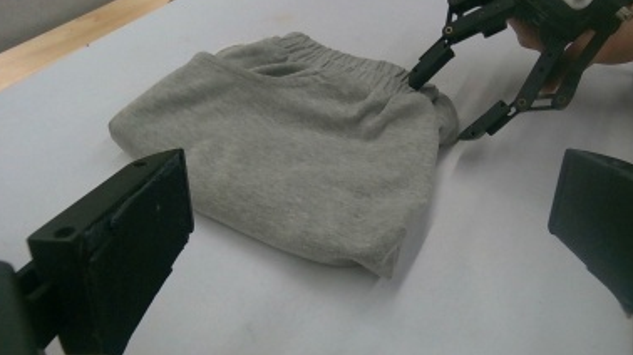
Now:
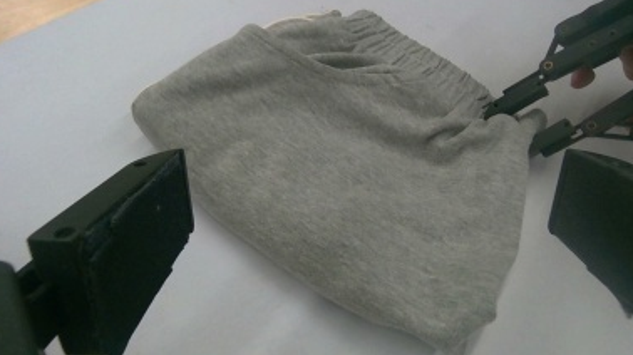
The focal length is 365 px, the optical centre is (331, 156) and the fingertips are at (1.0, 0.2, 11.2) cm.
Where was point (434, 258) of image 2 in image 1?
[363, 209]
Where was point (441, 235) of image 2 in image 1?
[369, 192]
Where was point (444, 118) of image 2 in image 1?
[365, 100]
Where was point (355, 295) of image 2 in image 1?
[301, 238]
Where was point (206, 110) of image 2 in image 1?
[171, 121]
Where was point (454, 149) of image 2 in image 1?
[379, 127]
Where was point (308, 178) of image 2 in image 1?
[259, 161]
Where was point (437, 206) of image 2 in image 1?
[366, 172]
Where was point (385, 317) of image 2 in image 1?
[325, 249]
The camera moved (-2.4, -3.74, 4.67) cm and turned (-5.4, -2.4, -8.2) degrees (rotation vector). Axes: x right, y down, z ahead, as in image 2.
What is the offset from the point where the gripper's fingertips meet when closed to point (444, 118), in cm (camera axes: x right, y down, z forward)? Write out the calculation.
In image 1: (365, 100)
Lens distortion: small
Without the rotation = (365, 100) rotated by (5.4, 2.4, 8.2) degrees = (392, 71)
Parallax in x = 392 - 444 = -52 px
Pixels from centre = 392 - 331 = 61 px
Depth = (focal length * move right - pixels from centre * move ahead) / parallax = (365 * (-2.4) - 61 * 4.67) / (-52) = (-876 - 284.87) / (-52) = -1160.87 / (-52) = 22.3 cm
Right of the camera = (x - centre x) * depth / focal length = (444 - 331) * 22.3 / 365 = 6.9 cm
Down from the camera = (y - centre y) * depth / focal length = (118 - 156) * 22.3 / 365 = -2.3 cm
Offset = (right, down, depth) - fingertips = (6.9, -2.3, 22.3) - (1.0, 0.2, 11.2) = (5.9, -2.5, 11.1) cm
If I closed now, would that point be between the fingertips? no
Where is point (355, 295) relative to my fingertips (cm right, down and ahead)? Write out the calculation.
In image 1: (301, 238)
Lens distortion: small
Without the rotation = (301, 238) rotated by (5.4, 2.4, 8.2) degrees = (308, 199)
Parallax in y = 199 - 295 = -96 px
Pixels from centre = 199 - 156 = 43 px
Depth = (focal length * move down - pixels from centre * move ahead) / parallax = (365 * (-3.74) - 43 * 4.67) / (-96) = (-1365.1 - 200.81) / (-96) = -1565.91 / (-96) = 16.3 cm
Right of the camera = (x - centre x) * depth / focal length = (355 - 331) * 16.3 / 365 = 1.1 cm
Down from the camera = (y - centre y) * depth / focal length = (295 - 156) * 16.3 / 365 = 6.2 cm
Offset = (right, down, depth) - fingertips = (1.1, 6.2, 16.3) - (1.0, 0.2, 11.2) = (0.1, 6.0, 5.1) cm
If I closed now, would that point be between the fingertips? no
